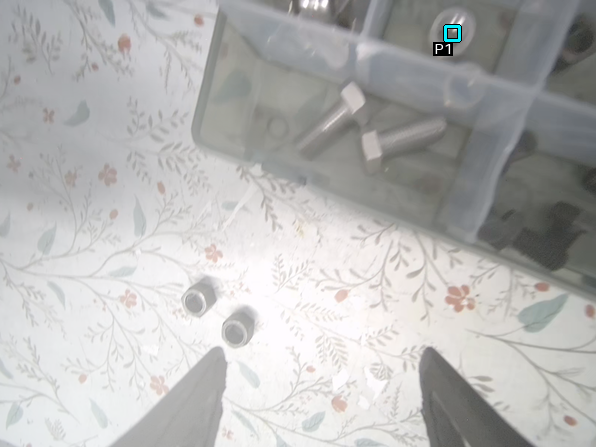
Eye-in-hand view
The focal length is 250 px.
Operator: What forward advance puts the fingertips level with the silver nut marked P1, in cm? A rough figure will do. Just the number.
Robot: 12
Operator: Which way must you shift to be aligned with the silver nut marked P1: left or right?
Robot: right
